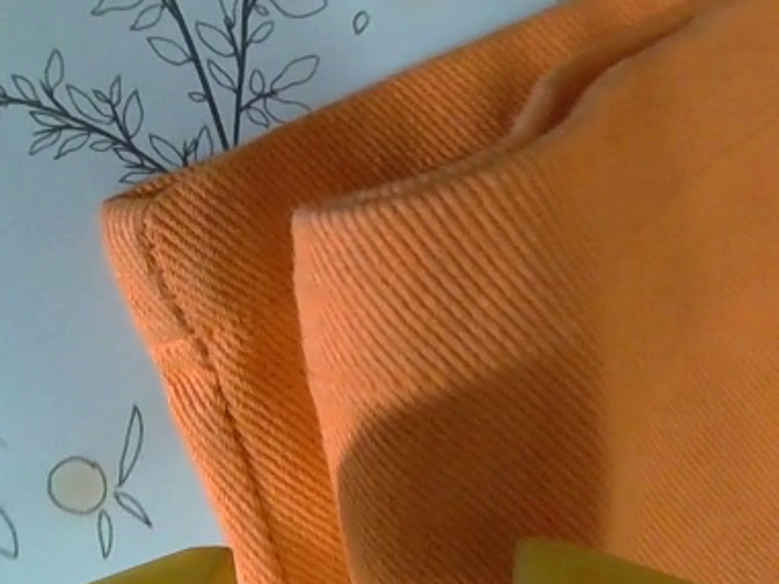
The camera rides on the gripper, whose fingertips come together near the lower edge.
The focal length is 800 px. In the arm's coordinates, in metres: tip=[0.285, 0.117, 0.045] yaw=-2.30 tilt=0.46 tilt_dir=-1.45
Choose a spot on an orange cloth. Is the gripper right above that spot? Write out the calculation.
Orange cloth: at (632, 281)
Spot straight below the gripper: (361, 567)
Offset right in the picture ≈ 0.042 m
Offset up in the picture ≈ 0.033 m
Picture right, in the arm's axes = (cos(yaw), sin(yaw)) = (cos(-2.30), sin(-2.30)) = (-0.666, -0.746)
Picture up, in the arm's axes = (-sin(yaw), cos(yaw)) = (0.746, -0.666)
Move = offset right × picture right + offset up × picture up = 0.042 × (-0.666, -0.746) + 0.033 × (0.746, -0.666) = (-0.003, -0.053) m
Target = tip + move = (0.285, 0.117) + (-0.003, -0.053) = (0.282, 0.064) m
Distance to move = √((-0.003)² + (-0.053)²) = 0.053 m
Lined up (within 0.02 m)? 0.053 ≥ 0.02, so no
